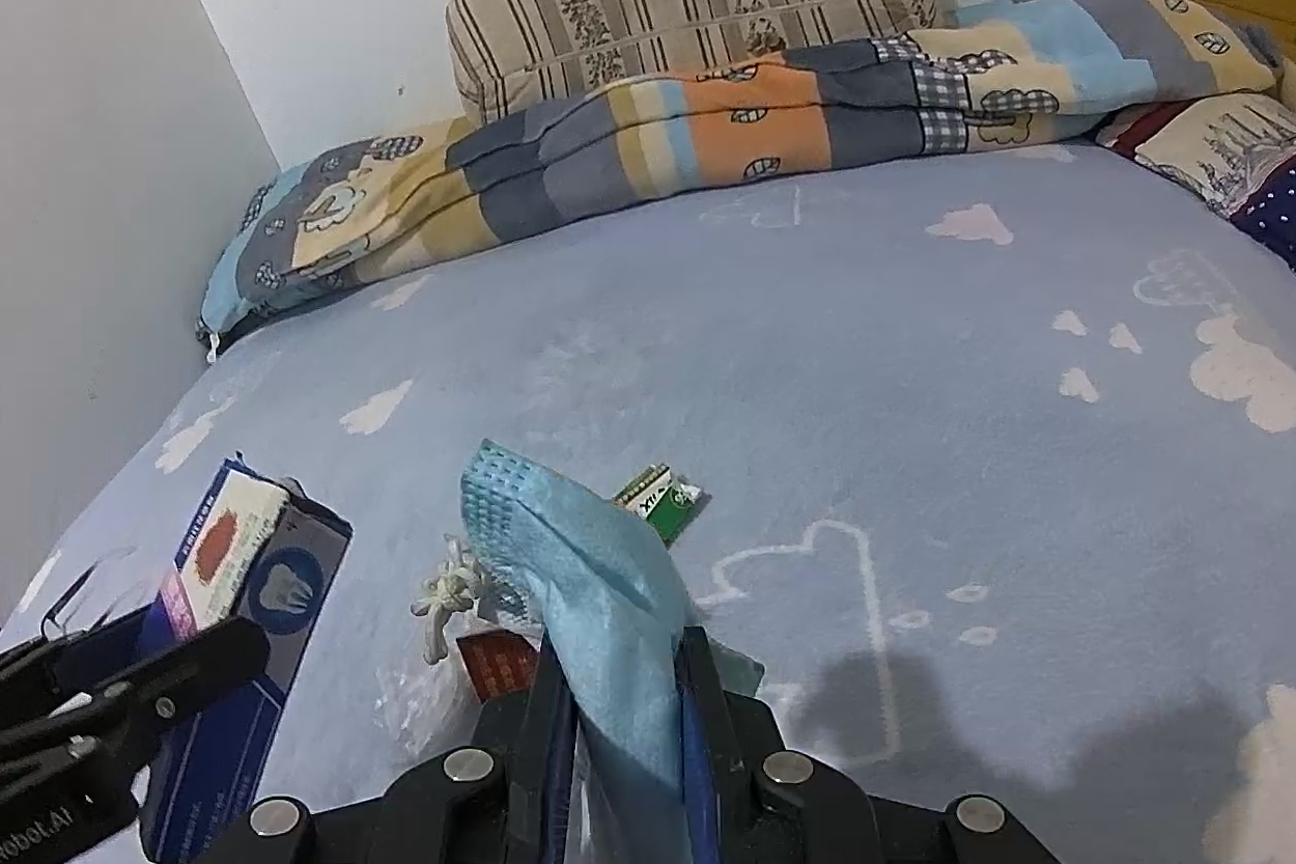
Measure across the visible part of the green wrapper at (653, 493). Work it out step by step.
Physical span ≈ 3.8 cm
Opposite edges: (634, 478), (691, 522)
Span in pixels = √((691 - 634)² + (522 - 478)²) = 72 px
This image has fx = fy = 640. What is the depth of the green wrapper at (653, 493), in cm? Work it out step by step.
Depth = focal length × physical span / span in pixels = 640 × 3.8 / 72 = 33.8 cm
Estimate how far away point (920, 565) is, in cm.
27.0
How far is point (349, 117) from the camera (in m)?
1.093
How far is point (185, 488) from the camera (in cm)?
61.5
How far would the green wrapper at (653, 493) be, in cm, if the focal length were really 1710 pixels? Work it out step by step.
Depth = focal length × physical span / span in pixels = 1710 × 3.8 / 72 = 90.2 cm
